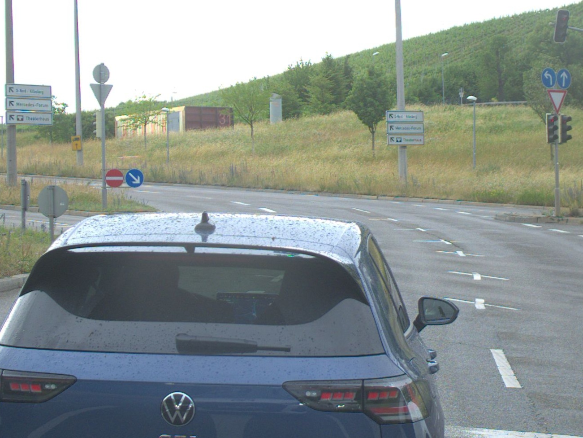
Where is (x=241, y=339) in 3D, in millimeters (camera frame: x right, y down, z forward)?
(-155, 372, 4783)

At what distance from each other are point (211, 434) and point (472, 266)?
74.8 ft

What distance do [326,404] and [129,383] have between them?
62cm

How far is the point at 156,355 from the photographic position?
16.1 ft

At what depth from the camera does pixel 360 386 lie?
4787 mm

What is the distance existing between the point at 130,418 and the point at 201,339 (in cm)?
36

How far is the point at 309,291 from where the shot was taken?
16.7ft

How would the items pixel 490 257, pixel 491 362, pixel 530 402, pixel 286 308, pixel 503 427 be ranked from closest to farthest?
pixel 286 308, pixel 503 427, pixel 530 402, pixel 491 362, pixel 490 257

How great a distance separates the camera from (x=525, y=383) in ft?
42.8

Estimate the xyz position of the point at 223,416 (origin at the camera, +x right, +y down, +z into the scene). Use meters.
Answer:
(-0.21, 0.60, 4.74)

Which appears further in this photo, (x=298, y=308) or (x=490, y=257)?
(x=490, y=257)

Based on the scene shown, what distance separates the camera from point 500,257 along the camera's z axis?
3017 centimetres

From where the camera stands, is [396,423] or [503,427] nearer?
[396,423]

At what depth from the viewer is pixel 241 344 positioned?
187 inches

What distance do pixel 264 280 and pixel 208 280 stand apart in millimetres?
190

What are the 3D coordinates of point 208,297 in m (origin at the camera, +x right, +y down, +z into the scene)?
(-0.27, 0.26, 5.04)

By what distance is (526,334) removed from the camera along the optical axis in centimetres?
1712

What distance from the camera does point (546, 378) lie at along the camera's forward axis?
1325 cm

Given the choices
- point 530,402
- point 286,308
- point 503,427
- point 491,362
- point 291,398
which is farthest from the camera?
point 491,362

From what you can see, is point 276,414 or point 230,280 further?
point 230,280

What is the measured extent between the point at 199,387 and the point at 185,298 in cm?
43

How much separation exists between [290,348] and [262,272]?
0.28m

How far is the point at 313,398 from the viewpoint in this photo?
481 cm
